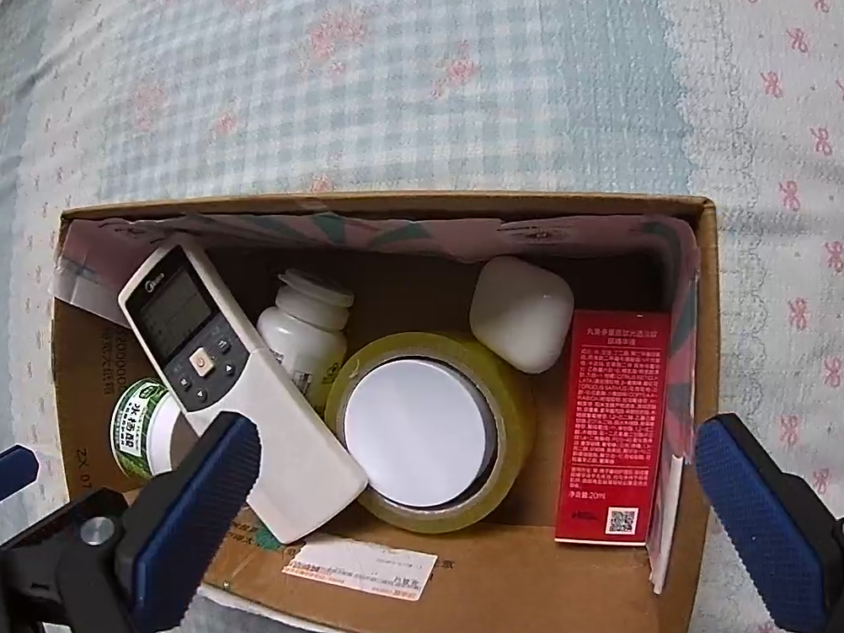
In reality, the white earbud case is 4 centimeters wide.
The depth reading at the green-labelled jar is 23 centimeters.
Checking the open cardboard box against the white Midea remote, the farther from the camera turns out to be the white Midea remote.
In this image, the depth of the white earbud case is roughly 21 centimeters.
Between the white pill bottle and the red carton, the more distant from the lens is the white pill bottle.
